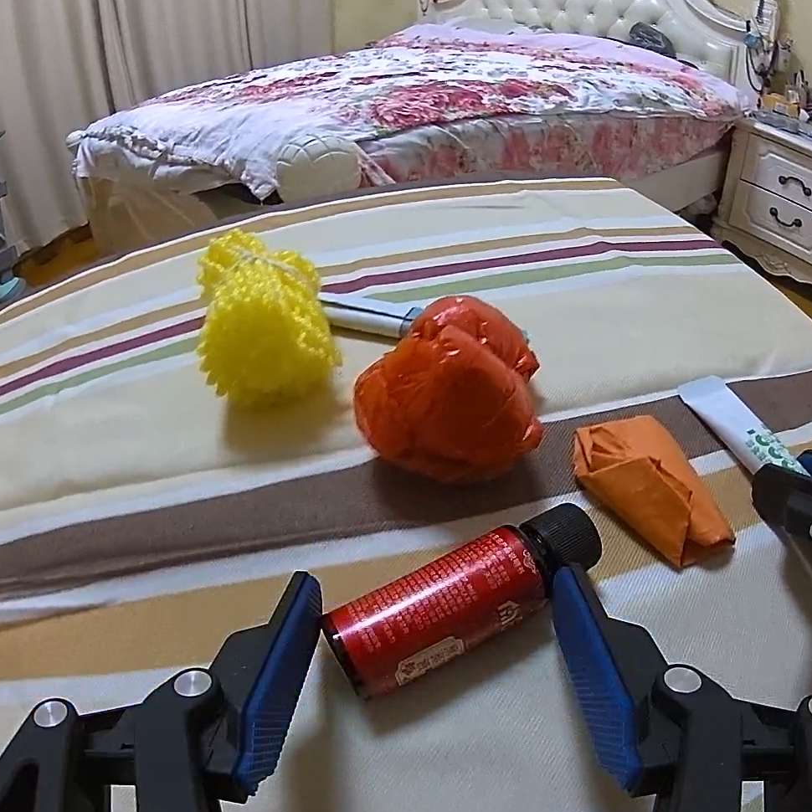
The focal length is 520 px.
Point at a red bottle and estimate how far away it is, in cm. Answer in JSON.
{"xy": [429, 617], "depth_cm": 10.8}
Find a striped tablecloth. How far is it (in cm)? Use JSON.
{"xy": [53, 437], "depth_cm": 18.1}
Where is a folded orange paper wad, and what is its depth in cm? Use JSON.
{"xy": [651, 491], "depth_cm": 13.8}
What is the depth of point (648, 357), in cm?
19.8
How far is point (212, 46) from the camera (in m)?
1.887
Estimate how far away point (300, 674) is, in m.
0.097
